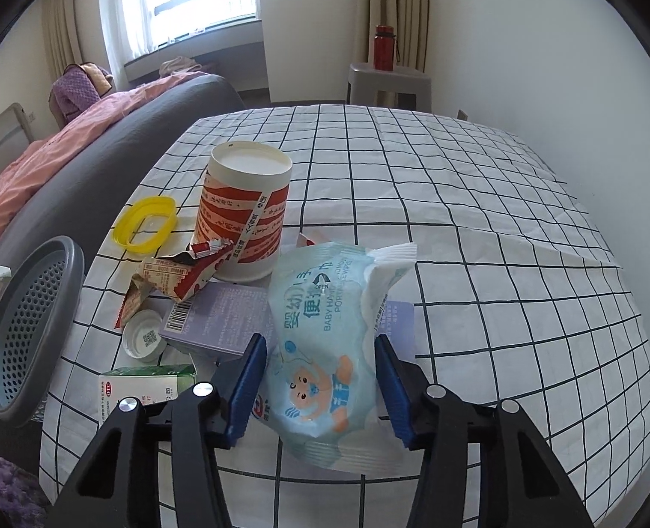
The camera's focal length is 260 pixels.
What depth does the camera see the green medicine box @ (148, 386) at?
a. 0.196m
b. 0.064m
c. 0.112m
c.
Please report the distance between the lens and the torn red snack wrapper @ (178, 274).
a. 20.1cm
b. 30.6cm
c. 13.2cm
c.
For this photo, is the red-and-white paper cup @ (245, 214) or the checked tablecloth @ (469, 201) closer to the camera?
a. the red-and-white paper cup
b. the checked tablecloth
a.
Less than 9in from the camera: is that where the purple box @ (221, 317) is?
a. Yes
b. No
a.
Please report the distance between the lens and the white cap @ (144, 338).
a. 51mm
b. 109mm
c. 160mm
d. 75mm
c.
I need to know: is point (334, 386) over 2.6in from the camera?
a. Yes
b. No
a.
